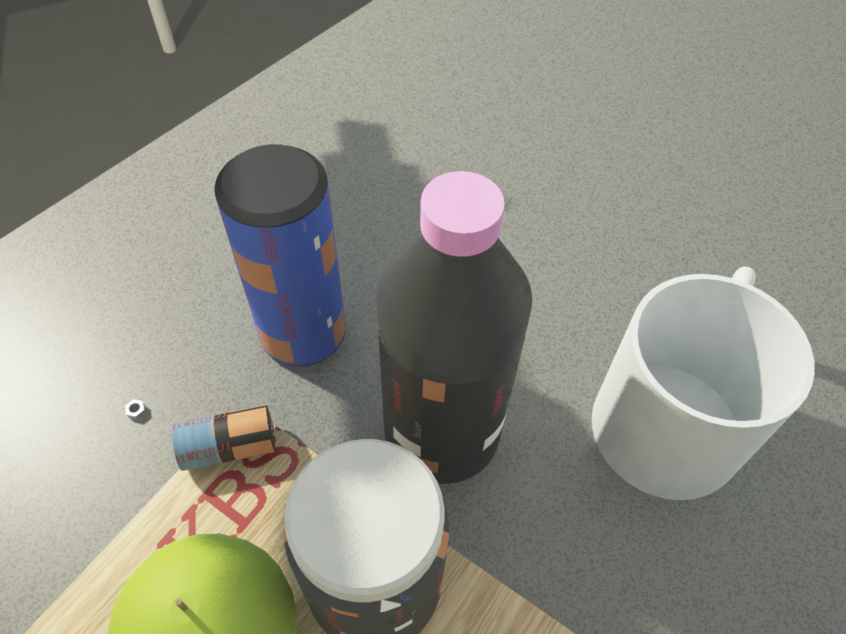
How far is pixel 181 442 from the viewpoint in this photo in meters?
0.387

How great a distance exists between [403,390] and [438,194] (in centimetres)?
10.2

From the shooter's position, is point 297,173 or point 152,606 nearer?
point 152,606

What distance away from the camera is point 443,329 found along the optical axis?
0.290m

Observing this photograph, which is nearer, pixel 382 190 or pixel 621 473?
pixel 621 473

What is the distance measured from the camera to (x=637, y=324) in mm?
357

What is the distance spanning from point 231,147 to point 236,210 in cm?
23.2

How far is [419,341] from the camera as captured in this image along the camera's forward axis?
0.970 ft

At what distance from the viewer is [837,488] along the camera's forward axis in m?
0.408

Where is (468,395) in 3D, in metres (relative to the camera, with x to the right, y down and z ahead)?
(0.020, 0.034, 0.322)

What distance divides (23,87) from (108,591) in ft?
5.029

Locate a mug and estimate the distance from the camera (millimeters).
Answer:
(710, 371), 430 millimeters

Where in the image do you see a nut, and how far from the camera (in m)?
(133, 405), 0.425 m

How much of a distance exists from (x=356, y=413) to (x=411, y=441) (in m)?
0.067

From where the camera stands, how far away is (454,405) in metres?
0.328

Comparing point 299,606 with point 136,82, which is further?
point 136,82

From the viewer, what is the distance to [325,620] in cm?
31.8

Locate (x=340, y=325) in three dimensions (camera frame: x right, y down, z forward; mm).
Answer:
(-48, 5, 437)

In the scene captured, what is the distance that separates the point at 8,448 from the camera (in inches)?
16.23
